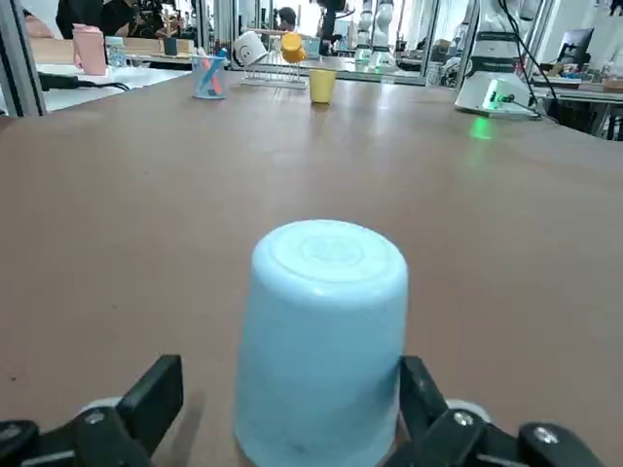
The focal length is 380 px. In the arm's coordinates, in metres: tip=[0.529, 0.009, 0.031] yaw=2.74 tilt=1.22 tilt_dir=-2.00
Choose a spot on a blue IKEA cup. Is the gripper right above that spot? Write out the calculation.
Blue IKEA cup: pixel (326, 332)
Going straight down, the gripper lands at: (293, 361)
Gap right in the image ≈ 0.011 m
Gap up in the image ≈ -0.028 m (as if seen from straight overhead; perspective puts the point's pixel above the landing spot)
Image right, in the arm's axes = (cos(yaw), sin(yaw)) = (cos(2.74), sin(2.74)) = (-0.920, 0.391)
Image up, in the arm's axes = (-sin(yaw), cos(yaw)) = (-0.391, -0.920)
Move = gap right * image right + gap up * image up = 0.011 * (-0.920, 0.391) + (-0.028) * (-0.391, -0.920) = (0.001, 0.030) m
New position = tip + move = (0.529, 0.009) + (0.001, 0.030) = (0.530, 0.039) m
Distance to move = sqrt(0.001^2 + 0.030^2) = 0.030 m
Lined up (within 0.02 m)? 0.030 >= 0.02, so no
